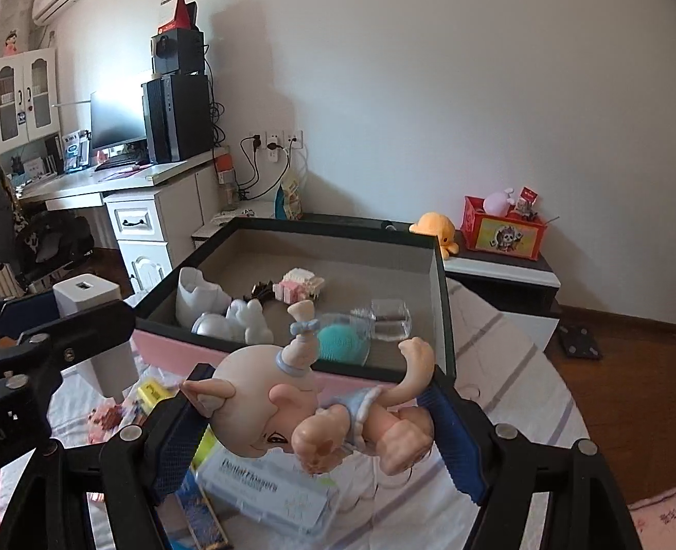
[request] The spot at x=397, y=510 is how far from the camera? Reply in plain English.
[reply] The camera is 6.4 inches from the spot at x=397, y=510.
[request] Between the spot at x=268, y=440 and the spot at x=397, y=510, what's the distance? Reply in plain English.
[reply] ~5.6 inches
[request] Figure out the depth difference between the spot at x=567, y=243 and the closer spot at x=544, y=312
Reply in plain English.
[reply] The spot at x=567, y=243 is farther by 8.7 inches.
